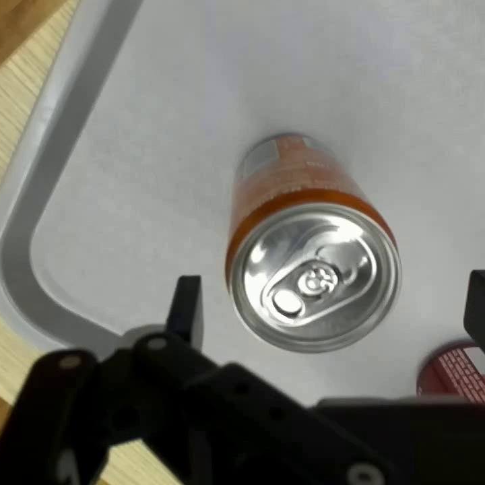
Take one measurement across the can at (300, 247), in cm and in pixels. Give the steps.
Actual size ≈ 5.2 cm
Edge pixels: (232, 301), (365, 198)
Size in pixels = √((365 − 232)² + (301 − 198)²) = 168 px
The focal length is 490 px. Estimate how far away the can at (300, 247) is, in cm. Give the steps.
Distance = focal length × actual size / size in pixels = 490 × 5.2 / 168 = 15.2 cm
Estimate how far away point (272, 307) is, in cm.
15.7
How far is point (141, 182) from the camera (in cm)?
24.9
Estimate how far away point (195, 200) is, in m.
0.25
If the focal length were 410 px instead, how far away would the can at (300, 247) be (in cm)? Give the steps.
Distance = focal length × actual size / size in pixels = 410 × 5.2 / 168 = 12.7 cm
